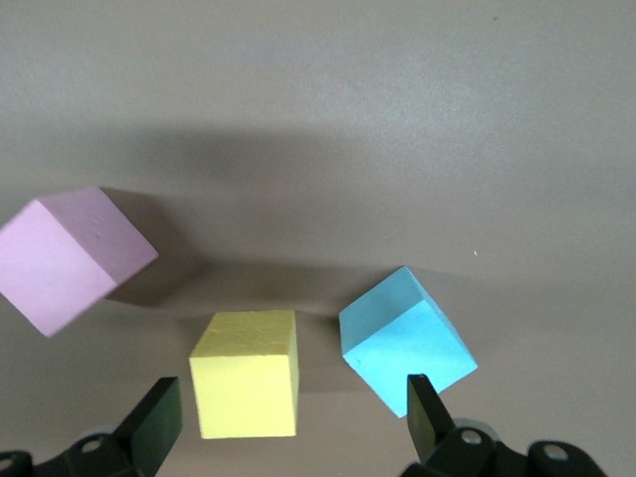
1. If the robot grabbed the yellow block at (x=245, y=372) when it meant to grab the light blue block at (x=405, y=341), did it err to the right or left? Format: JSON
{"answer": "left"}
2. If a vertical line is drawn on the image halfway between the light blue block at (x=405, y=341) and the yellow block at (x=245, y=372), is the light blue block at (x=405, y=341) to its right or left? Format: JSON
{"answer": "right"}
